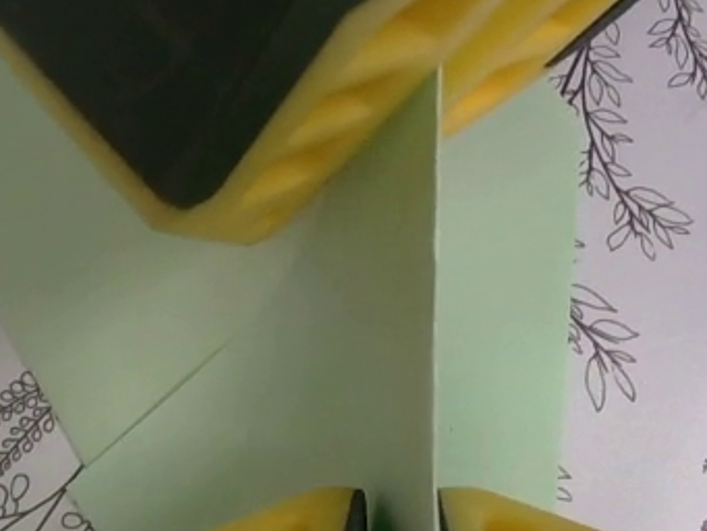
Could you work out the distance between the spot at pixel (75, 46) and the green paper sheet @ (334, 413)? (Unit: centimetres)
6.4 cm
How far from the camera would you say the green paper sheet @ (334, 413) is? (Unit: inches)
4.4 in
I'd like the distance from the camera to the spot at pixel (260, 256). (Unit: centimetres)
12.6 cm
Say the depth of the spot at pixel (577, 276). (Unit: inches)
5.1 in
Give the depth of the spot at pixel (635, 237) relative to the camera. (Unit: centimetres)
13.2 cm
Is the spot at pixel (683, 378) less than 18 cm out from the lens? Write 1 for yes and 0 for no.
1
